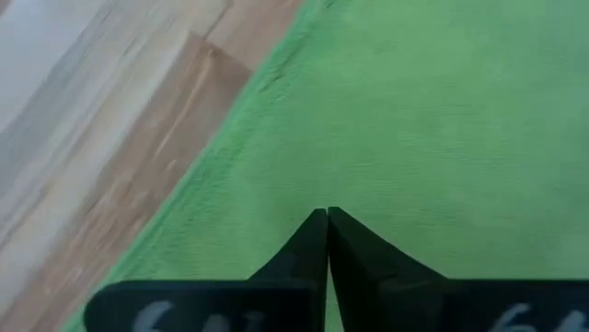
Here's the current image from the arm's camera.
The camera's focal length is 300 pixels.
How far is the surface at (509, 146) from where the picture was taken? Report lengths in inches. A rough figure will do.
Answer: 5
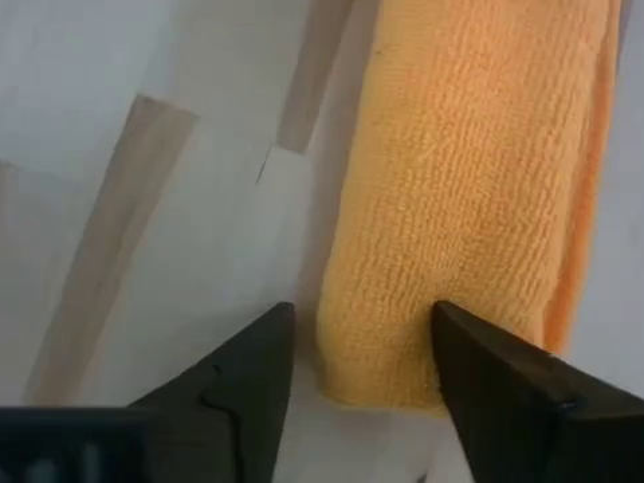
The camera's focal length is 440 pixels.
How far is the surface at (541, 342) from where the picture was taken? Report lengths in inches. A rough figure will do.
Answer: 4
